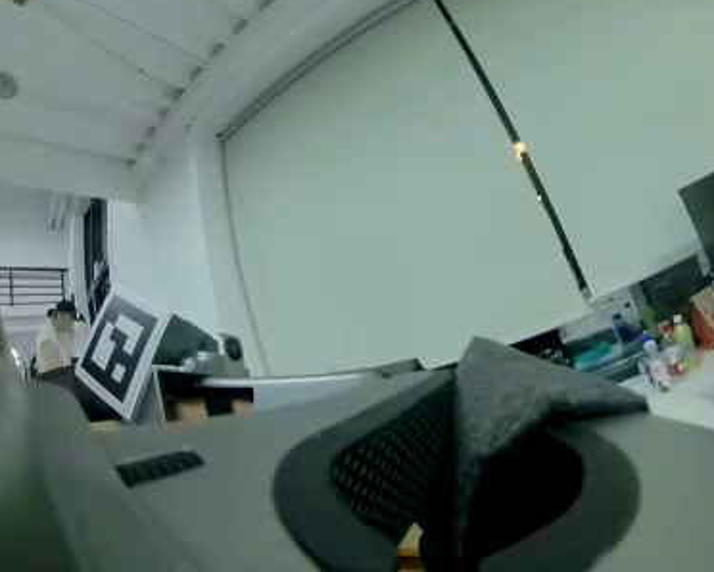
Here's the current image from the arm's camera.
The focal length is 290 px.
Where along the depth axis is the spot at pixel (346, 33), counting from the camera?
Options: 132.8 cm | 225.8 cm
132.8 cm
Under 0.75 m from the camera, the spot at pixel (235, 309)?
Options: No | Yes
No
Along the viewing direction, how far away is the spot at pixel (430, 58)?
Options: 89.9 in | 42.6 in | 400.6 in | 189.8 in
42.6 in
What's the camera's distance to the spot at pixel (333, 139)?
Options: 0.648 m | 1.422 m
1.422 m
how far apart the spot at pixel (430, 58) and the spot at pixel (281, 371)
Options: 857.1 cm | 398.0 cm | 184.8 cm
184.8 cm
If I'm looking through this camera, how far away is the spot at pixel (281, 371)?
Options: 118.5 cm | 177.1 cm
177.1 cm
